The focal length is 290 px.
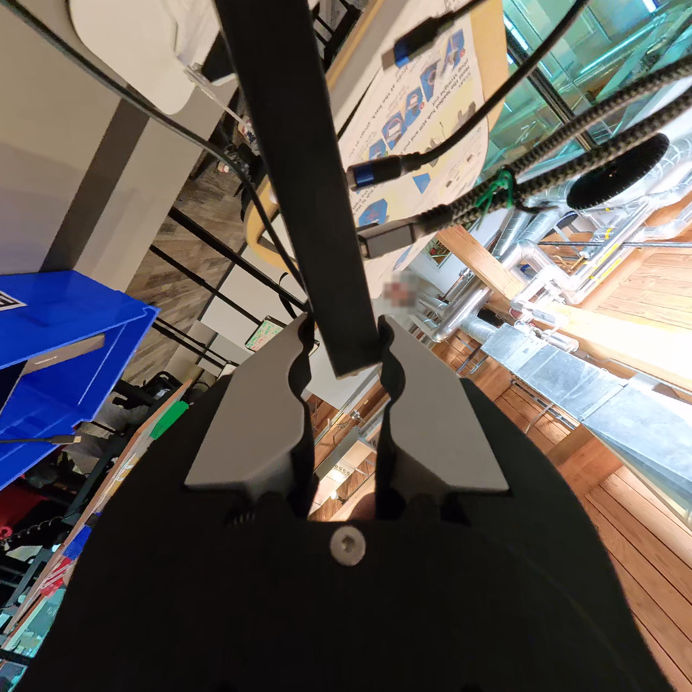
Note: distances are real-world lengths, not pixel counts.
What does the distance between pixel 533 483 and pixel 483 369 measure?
3478mm

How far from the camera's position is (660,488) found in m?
1.18

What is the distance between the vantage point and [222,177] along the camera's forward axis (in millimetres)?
2388

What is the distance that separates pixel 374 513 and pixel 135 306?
14.99 inches

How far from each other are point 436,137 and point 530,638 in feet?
1.42

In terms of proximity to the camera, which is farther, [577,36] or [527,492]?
[577,36]

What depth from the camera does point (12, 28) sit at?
0.18 metres

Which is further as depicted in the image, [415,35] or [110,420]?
[110,420]

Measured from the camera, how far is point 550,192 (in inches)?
116.27

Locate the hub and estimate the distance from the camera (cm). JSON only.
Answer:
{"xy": [284, 150], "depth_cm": 8.3}

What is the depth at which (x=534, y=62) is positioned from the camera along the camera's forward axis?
0.488ft

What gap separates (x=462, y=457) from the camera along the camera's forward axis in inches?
2.71

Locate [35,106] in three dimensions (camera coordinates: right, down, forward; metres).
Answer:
(-0.233, -0.180, 0.218)

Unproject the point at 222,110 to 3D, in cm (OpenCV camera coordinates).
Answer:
(-18.2, -34.7, 42.8)

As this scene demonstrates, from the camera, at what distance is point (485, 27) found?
0.958 feet

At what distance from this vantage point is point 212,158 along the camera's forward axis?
1722 millimetres

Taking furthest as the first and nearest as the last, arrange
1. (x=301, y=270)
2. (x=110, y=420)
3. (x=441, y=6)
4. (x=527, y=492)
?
(x=110, y=420) > (x=441, y=6) > (x=301, y=270) > (x=527, y=492)

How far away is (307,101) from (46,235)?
1.211ft

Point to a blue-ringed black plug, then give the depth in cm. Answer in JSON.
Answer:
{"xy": [374, 174], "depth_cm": 11.5}
